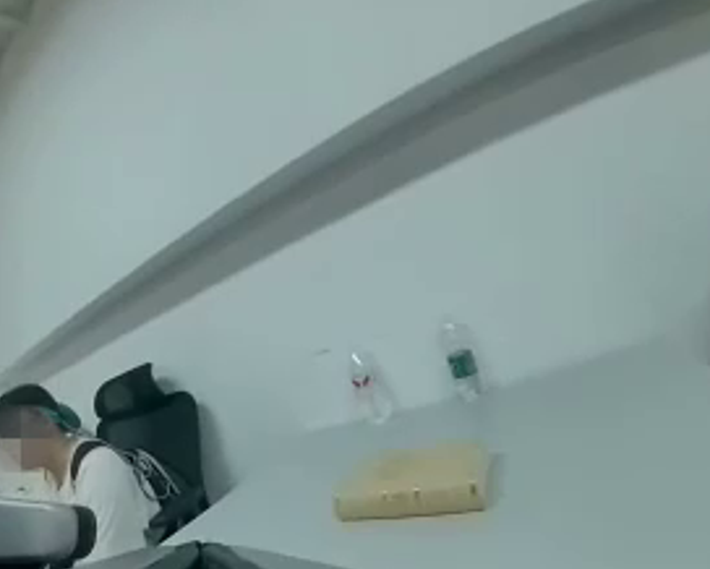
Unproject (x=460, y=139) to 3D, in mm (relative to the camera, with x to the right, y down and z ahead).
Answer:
(275, -363, 1047)

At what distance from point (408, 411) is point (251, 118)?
0.895 m

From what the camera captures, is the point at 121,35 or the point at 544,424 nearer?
the point at 544,424

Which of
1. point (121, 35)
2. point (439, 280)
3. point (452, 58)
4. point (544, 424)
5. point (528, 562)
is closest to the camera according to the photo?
point (528, 562)

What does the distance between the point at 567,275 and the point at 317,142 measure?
67.3cm

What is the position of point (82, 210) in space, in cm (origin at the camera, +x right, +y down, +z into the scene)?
(-100.6, -33.2, 127.2)

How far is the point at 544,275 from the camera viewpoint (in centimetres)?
99.7

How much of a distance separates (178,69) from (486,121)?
0.887 metres

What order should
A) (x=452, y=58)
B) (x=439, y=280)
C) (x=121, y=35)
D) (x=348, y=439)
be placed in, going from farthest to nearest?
(x=121, y=35), (x=439, y=280), (x=348, y=439), (x=452, y=58)

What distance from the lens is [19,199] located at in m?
1.411

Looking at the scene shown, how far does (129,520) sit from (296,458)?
47.8 cm

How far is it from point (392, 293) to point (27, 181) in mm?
1654

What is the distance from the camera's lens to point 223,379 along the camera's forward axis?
4.232 ft

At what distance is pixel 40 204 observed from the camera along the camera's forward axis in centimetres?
136.0

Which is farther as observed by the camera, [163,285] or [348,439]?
[163,285]

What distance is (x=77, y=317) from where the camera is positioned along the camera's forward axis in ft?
4.453

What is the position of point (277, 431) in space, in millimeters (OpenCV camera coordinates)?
(-236, 485, 1232)

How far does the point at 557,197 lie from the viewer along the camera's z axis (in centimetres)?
98.5

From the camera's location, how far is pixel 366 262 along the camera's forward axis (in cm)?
112.8

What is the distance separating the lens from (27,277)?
4.666 ft

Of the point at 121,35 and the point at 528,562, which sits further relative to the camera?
the point at 121,35

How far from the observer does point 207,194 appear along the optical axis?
1.100m

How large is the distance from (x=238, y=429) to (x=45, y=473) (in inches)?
26.54
